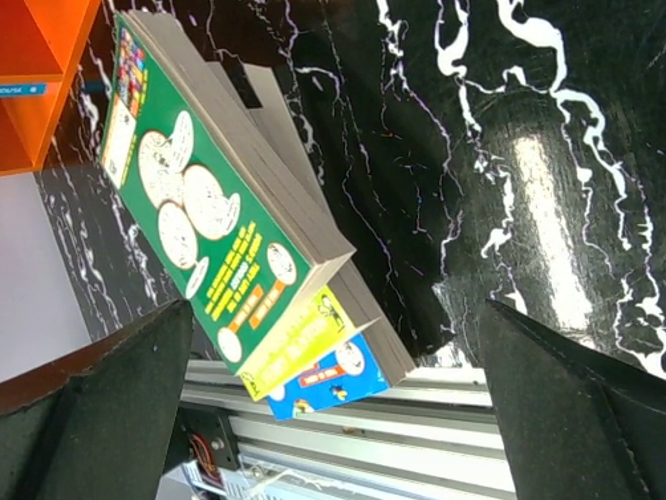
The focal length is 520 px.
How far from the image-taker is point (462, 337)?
0.319 meters

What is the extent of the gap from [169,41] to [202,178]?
86 mm

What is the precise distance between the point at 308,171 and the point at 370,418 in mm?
191

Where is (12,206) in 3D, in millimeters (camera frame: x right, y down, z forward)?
(-485, -66, 785)

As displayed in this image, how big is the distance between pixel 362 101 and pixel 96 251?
47.3 centimetres

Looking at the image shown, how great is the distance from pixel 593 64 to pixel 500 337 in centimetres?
16.4

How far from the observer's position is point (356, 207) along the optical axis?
13.71 inches

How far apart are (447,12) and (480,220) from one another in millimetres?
112

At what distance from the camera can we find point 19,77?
54.3 centimetres

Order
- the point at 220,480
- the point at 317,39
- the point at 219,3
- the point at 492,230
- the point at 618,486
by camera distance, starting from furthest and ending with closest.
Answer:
the point at 220,480, the point at 219,3, the point at 317,39, the point at 492,230, the point at 618,486

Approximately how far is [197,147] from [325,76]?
100mm

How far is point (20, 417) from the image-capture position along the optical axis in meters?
0.072

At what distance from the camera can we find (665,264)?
233 mm

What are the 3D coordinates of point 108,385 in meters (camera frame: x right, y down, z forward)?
(-0.042, 0.025, 0.097)

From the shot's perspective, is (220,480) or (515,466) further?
(220,480)

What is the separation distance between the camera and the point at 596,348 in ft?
0.870

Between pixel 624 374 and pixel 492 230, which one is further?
pixel 492 230

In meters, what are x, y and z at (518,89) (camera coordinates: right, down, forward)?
(0.092, -0.080, 0.256)

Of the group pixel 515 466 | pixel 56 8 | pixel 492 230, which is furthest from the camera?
pixel 56 8

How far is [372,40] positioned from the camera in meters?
0.304

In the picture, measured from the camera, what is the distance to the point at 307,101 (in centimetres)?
35.1

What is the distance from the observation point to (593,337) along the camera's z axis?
0.264 meters

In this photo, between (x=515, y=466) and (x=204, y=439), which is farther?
(x=204, y=439)
